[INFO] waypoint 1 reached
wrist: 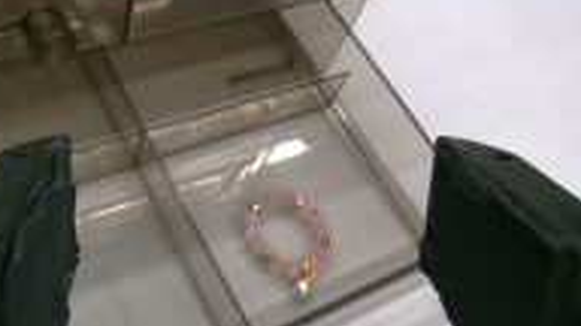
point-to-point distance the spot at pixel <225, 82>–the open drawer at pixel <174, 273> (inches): 2.8
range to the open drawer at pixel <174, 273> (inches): 6.9
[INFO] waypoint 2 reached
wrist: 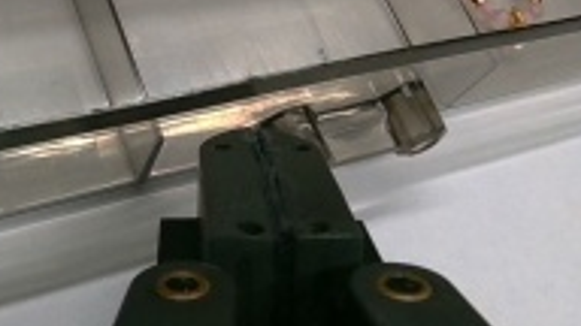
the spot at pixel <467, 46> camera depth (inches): 4.7
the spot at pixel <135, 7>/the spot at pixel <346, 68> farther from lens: spot at pixel <135, 7>
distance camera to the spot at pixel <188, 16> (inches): 5.4
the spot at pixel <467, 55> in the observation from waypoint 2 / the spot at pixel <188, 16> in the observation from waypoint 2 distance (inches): 2.2
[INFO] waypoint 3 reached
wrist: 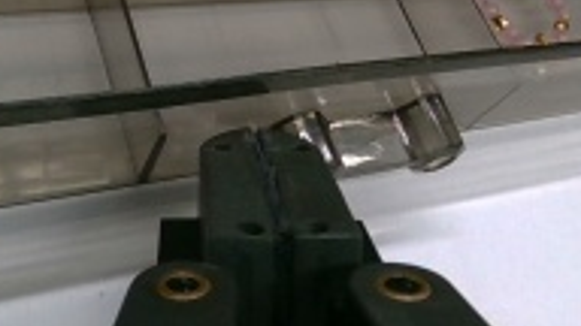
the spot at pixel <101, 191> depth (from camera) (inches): 4.2
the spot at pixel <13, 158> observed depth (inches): 3.2
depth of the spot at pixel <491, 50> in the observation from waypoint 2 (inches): 4.9
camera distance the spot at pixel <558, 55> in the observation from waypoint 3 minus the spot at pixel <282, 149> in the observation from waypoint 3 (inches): 1.0
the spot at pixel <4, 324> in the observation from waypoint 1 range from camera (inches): 2.7
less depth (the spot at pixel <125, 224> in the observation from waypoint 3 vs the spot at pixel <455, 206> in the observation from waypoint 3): spot at pixel <125, 224> in the observation from waypoint 3
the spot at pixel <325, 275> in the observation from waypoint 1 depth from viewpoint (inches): 7.5
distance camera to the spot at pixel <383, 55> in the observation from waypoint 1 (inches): 10.0
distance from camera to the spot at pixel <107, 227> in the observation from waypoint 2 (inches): 4.3
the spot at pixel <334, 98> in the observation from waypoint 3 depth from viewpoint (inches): 4.0
